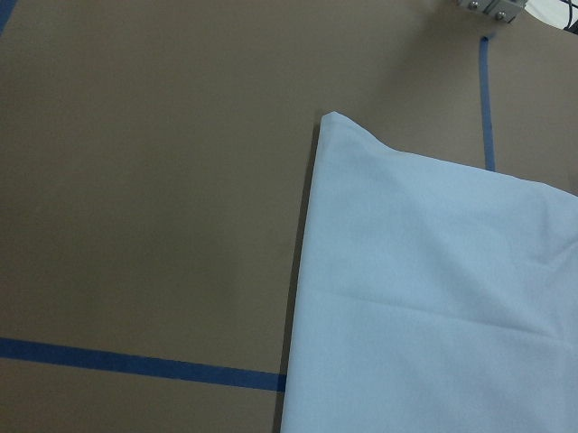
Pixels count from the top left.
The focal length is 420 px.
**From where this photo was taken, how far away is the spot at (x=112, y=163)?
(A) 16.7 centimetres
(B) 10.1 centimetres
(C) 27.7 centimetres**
C

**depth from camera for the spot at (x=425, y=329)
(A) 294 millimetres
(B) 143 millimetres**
A

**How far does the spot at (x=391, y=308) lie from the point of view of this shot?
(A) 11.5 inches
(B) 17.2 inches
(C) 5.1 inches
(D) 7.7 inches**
A

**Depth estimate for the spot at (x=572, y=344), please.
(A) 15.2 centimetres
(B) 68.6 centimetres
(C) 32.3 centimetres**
C

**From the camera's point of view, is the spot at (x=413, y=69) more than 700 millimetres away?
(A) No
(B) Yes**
A

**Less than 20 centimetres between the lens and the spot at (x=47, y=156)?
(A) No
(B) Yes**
A

